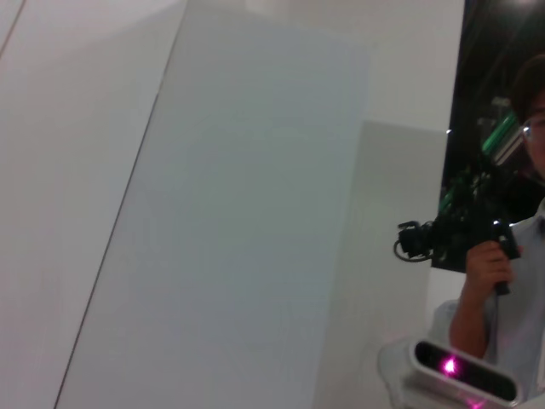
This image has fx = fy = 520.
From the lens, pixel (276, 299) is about 32.8 inches away.
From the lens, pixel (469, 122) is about 178.1 inches away.
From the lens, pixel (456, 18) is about 86.1 inches away.
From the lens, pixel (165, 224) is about 34.5 inches away.
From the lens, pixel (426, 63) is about 83.1 inches away.
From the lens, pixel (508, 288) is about 40.6 inches away.
